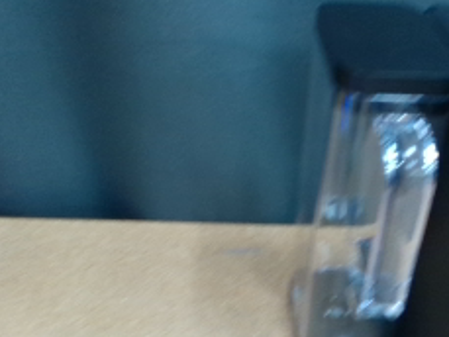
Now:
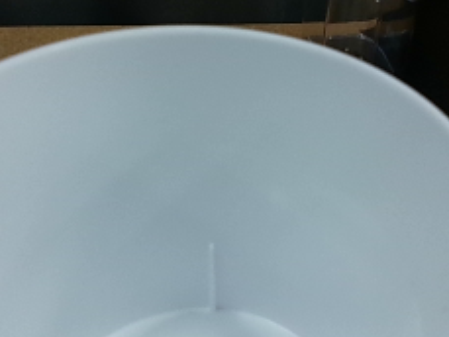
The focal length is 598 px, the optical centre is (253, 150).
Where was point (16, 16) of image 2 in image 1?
[18, 206]
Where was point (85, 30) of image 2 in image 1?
[82, 229]
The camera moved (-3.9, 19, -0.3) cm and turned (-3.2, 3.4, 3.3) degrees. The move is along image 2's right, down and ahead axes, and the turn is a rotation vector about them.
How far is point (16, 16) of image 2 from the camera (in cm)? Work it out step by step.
In image 1: (18, 206)
Lens distortion: small
With the camera's turn undone = (18, 206) rotated by (3.2, -3.4, -3.3) degrees = (-20, 188)
Shift in y = 188 - 16 = 172 px
Pixels from centre = 188 - 150 = 38 px
Depth = (focal length * move down - pixels from centre * move ahead) / shift = (598 * 19 - 38 * (-0.3)) / 172 = (11362 - (-11.4)) / 172 = 11373.4 / 172 = 66.1 cm
